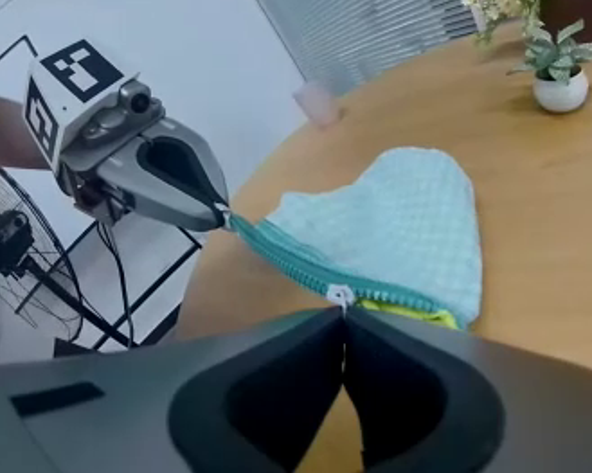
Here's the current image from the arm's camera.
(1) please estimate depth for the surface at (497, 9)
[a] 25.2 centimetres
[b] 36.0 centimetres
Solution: a
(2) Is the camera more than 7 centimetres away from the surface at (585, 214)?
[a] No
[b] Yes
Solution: b
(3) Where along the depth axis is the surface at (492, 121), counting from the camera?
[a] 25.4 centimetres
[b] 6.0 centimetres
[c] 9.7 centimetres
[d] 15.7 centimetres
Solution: a
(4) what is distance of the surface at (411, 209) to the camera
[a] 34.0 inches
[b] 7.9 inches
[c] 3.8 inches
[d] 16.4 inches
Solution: b
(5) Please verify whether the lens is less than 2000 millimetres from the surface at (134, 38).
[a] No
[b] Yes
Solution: b
